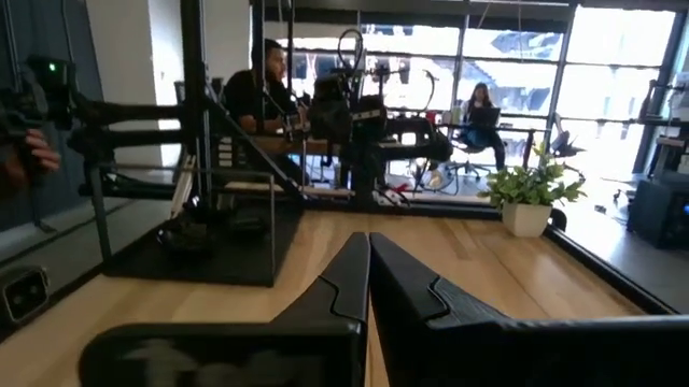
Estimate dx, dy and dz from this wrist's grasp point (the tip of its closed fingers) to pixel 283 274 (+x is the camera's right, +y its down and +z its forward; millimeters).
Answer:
(-93, 100, 386)

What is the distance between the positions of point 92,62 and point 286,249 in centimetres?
344.0

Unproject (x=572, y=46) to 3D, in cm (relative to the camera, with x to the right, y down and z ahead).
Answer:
(282.5, -177.3, 425.8)

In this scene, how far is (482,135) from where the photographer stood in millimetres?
4402

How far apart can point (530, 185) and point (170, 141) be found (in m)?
0.791

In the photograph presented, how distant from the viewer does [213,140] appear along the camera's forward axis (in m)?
0.771

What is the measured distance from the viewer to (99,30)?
3.042m

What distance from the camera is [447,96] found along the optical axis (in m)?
4.487

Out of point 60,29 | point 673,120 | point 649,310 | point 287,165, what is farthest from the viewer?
point 673,120

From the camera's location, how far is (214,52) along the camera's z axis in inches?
136.27

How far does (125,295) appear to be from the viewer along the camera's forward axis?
1.397ft

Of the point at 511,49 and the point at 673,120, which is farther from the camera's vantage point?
the point at 511,49

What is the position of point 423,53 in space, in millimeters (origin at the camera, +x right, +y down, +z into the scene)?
(1024, -1737, 4398)

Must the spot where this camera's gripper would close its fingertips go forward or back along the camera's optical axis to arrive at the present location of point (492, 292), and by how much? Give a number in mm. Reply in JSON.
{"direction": "forward", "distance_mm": 365}

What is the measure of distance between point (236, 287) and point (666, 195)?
3651 millimetres

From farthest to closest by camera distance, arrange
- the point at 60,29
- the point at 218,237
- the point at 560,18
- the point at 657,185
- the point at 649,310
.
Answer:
the point at 560,18 > the point at 657,185 > the point at 60,29 > the point at 218,237 > the point at 649,310

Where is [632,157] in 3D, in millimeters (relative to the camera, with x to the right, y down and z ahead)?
(3611, -416, 4310)

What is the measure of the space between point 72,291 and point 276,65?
1.939 m

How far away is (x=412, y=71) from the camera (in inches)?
174.04

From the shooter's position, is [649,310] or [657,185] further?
[657,185]

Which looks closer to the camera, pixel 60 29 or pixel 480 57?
pixel 60 29

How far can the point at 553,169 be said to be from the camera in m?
0.631

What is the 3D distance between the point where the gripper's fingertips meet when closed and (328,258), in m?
0.451

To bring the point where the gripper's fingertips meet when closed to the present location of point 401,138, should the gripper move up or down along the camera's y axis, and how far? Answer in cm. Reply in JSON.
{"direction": "up", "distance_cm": 14.0}

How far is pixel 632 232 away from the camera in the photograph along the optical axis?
3110 mm

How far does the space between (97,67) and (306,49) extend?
2300 mm

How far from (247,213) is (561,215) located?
0.653 metres
